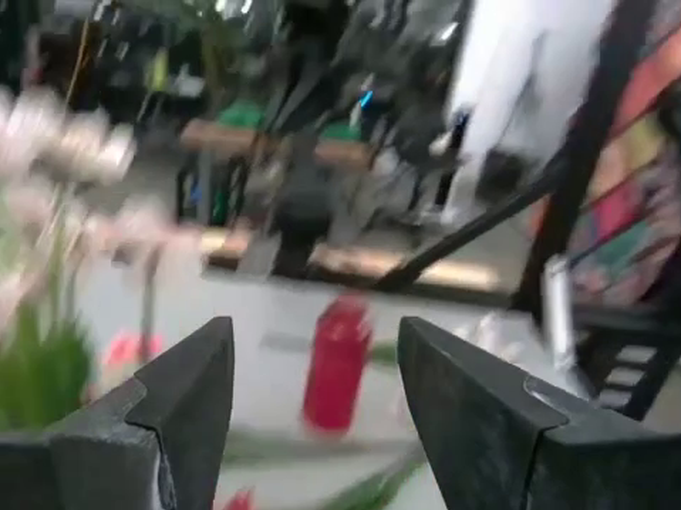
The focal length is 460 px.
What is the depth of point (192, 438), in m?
0.07
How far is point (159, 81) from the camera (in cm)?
428.3
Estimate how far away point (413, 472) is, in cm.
41.3
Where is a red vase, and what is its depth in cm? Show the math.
Location: (344, 327)
Opposite edges: (323, 433), (351, 295)
Span in the image = sqrt((351 - 323)**2 + (433 - 295)**2) = 141 px
Physical span ~ 13.8 cm
Depth = focal length * physical span / span in the image = 460 * 13.8 / 141 = 45.0 cm
